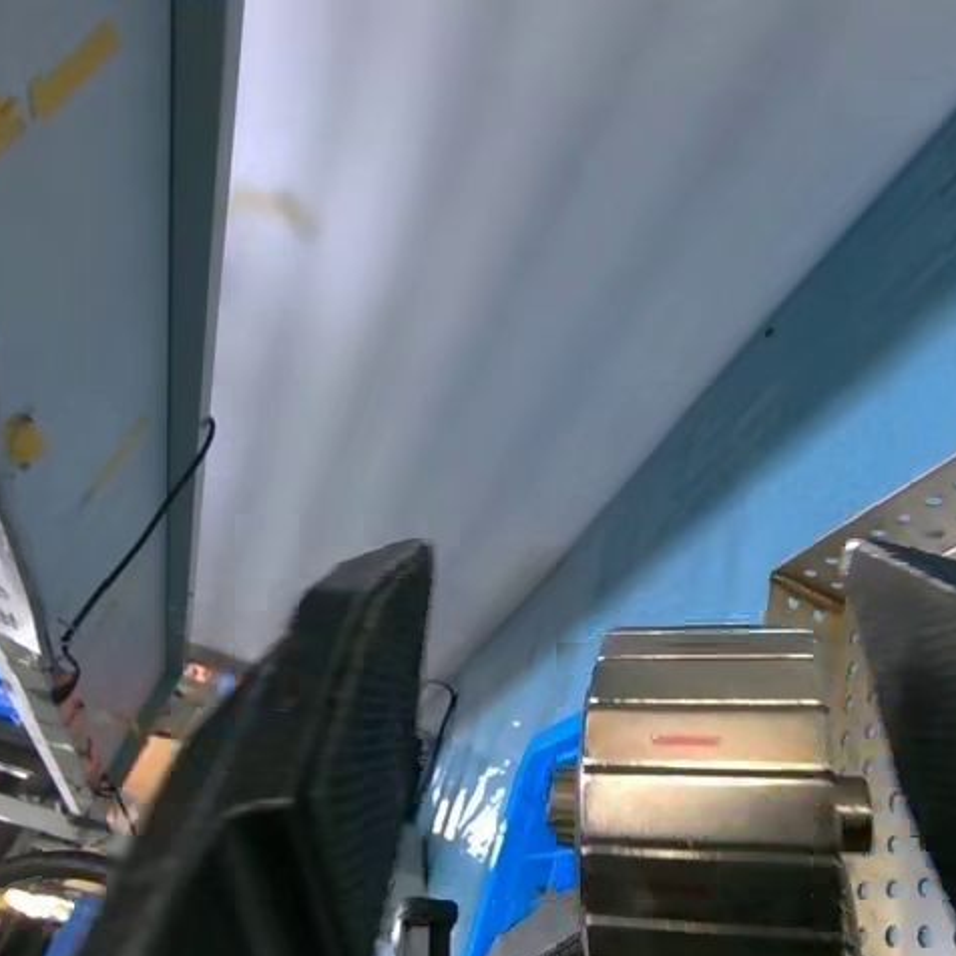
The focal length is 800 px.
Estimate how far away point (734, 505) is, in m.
0.54
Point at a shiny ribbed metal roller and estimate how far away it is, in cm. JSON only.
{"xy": [705, 812], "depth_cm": 8.6}
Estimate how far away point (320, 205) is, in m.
0.63
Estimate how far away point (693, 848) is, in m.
0.09
